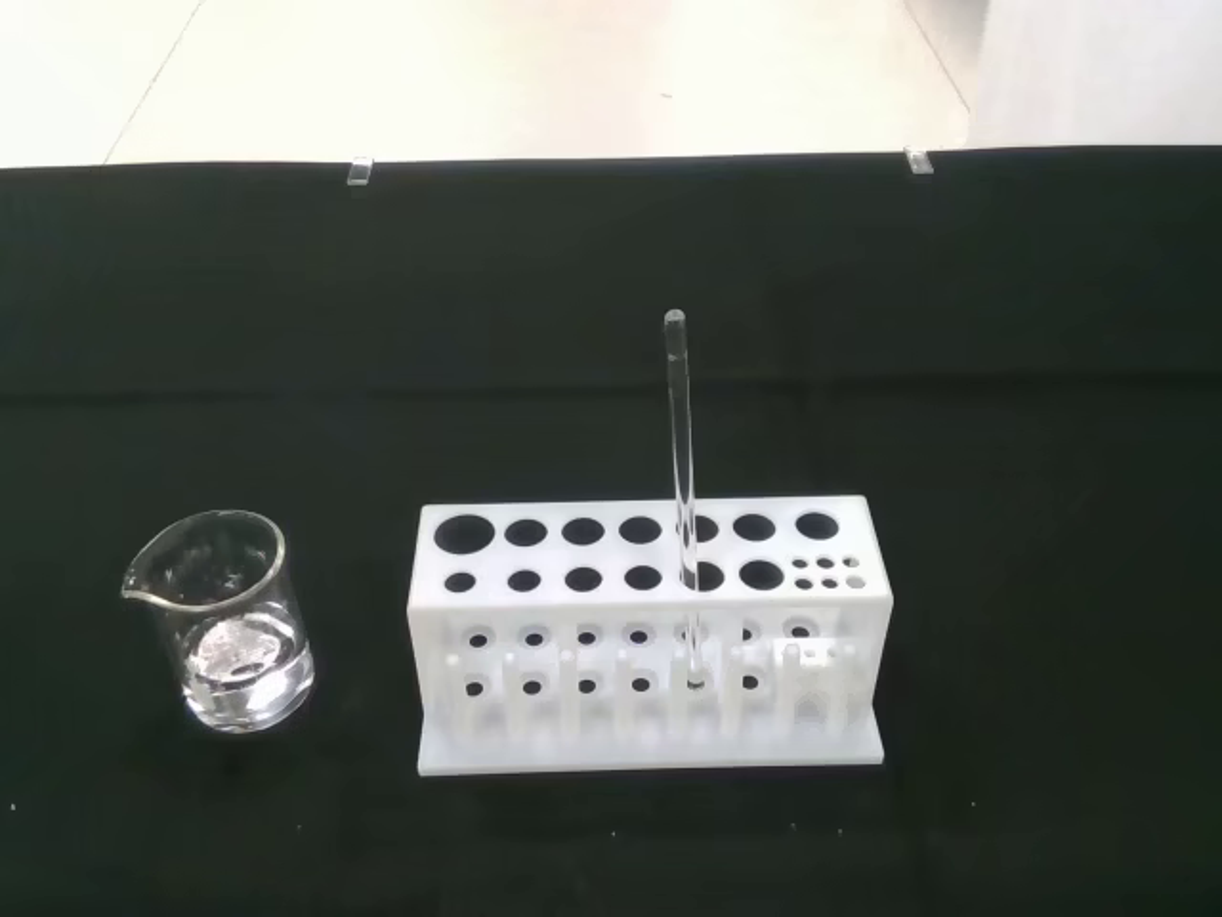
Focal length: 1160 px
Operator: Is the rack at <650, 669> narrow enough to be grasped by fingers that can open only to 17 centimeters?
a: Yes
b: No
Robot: a
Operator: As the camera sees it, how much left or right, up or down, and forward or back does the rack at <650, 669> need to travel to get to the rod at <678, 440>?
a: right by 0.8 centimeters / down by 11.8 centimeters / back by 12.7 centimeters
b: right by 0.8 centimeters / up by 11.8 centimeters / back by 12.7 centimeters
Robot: b
